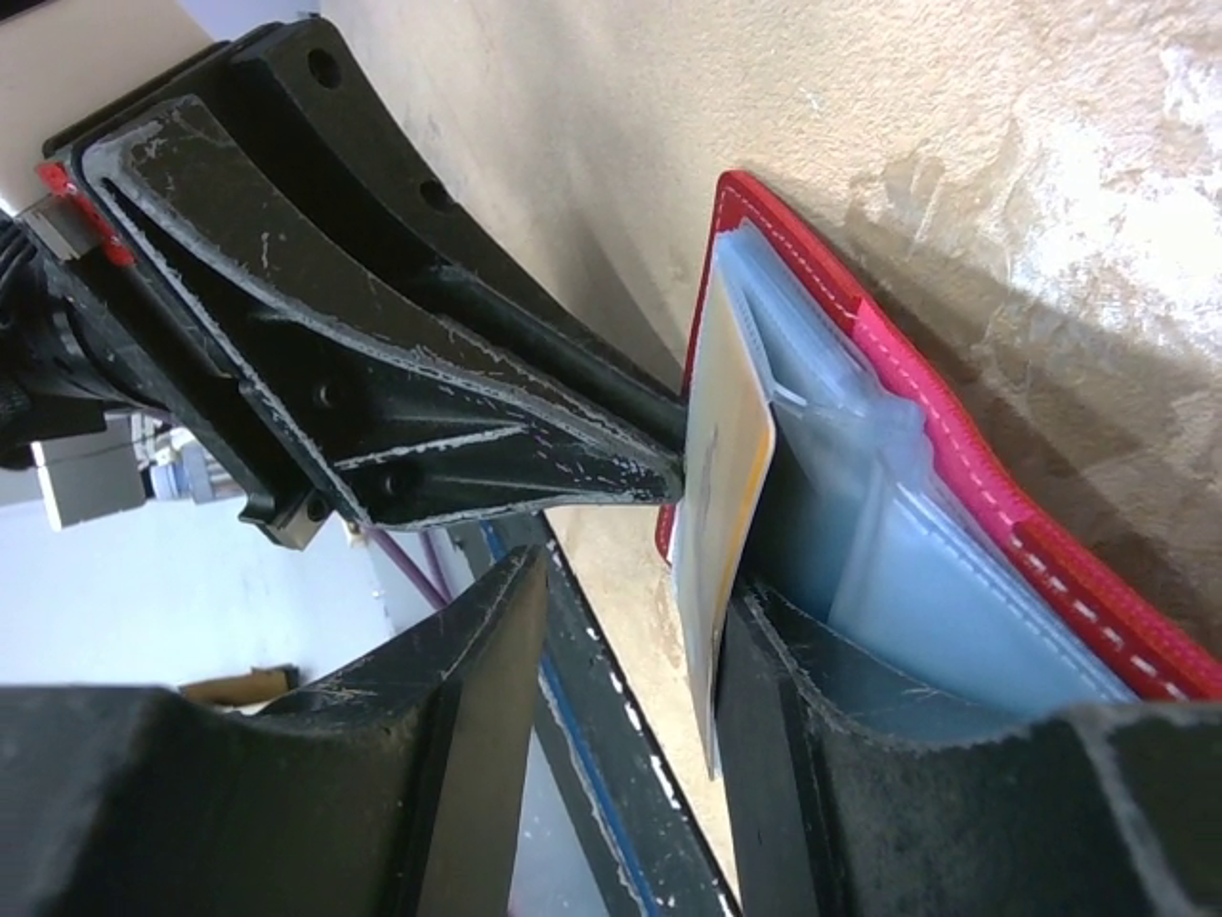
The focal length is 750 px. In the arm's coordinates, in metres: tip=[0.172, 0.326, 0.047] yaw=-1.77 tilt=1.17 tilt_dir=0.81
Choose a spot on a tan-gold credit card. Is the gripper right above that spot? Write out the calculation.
Tan-gold credit card: pixel (732, 430)
Spot straight below the gripper: (691, 543)
Error right in the image ~ 0.021 m
Error up in the image ~ 0.032 m
Image right, in the arm's axes = (cos(yaw), sin(yaw)) = (cos(-1.77), sin(-1.77)) = (-0.198, -0.980)
Image up, in the arm's axes = (-sin(yaw), cos(yaw)) = (0.980, -0.198)
Move = error right * image right + error up * image up = 0.021 * (-0.198, -0.980) + 0.032 * (0.980, -0.198) = (0.027, -0.027) m
New position = tip + move = (0.172, 0.326) + (0.027, -0.027) = (0.199, 0.299) m
Length of the move = sqrt(0.027**2 + (-0.027)**2) = 0.038 m
Lined up (within 0.02 m)? 0.038 >= 0.02, so no
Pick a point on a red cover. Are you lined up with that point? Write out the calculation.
Red cover: pixel (1148, 650)
Spot straight below the gripper: (691, 543)
Error right in the image ~ 0.084 m
Error up in the image ~ 0.023 m (measured parallel to the ground, though from here the point appears below the landing spot)
Image right, in the arm's axes = (cos(yaw), sin(yaw)) = (cos(-1.77), sin(-1.77)) = (-0.198, -0.980)
Image up, in the arm's axes = (-sin(yaw), cos(yaw)) = (0.980, -0.198)
Move = error right * image right + error up * image up = 0.084 * (-0.198, -0.980) + 0.023 * (0.980, -0.198) = (0.006, -0.087) m
New position = tip + move = (0.172, 0.326) + (0.006, -0.087) = (0.178, 0.239) m
Length of the move = sqrt(0.006**2 + (-0.087)**2) = 0.087 m
Lined up (within 0.02 m)? 0.087 >= 0.02, so no
